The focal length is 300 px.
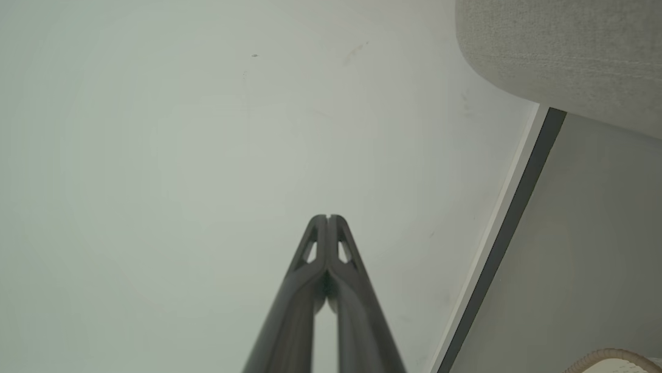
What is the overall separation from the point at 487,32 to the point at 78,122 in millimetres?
662

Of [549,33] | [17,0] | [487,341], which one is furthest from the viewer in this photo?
[487,341]

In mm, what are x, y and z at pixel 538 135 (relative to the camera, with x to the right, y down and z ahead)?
(415, -103, 590)

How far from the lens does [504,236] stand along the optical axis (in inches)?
27.22

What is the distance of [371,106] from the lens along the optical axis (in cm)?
55.9

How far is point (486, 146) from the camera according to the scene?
0.606m

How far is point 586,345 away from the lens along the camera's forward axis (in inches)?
18.96

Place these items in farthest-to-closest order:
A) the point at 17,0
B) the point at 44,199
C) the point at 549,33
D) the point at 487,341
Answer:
the point at 487,341, the point at 44,199, the point at 17,0, the point at 549,33

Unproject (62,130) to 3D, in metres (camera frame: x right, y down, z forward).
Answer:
(-0.498, -0.104, 0.528)

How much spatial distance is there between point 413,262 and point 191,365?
2.292 ft

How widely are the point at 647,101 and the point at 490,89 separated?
1.394ft

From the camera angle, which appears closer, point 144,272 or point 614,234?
point 614,234

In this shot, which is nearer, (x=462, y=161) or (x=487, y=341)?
(x=462, y=161)

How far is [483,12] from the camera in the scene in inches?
11.73

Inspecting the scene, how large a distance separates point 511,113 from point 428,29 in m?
0.237

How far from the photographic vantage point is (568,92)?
0.239m

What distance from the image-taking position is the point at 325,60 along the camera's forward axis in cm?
52.3

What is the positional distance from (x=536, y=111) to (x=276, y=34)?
0.512 m

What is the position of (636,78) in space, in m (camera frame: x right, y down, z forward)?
(0.180, -0.064, 0.168)

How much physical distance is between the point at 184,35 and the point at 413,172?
48.5 centimetres

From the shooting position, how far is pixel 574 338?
0.505m

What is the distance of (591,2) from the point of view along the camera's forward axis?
17.8cm

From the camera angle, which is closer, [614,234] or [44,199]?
[614,234]
